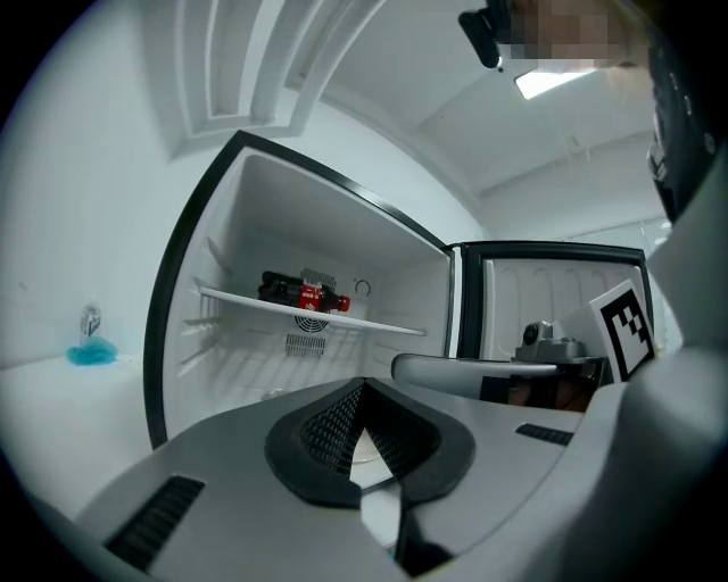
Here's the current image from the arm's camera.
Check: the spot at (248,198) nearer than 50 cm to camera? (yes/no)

Yes

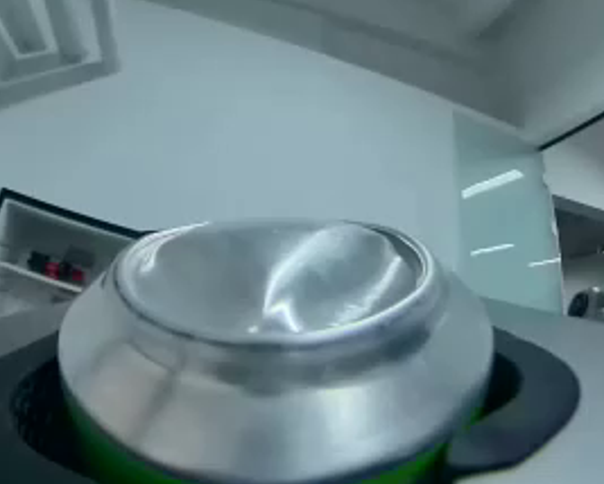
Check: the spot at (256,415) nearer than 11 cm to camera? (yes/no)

Yes

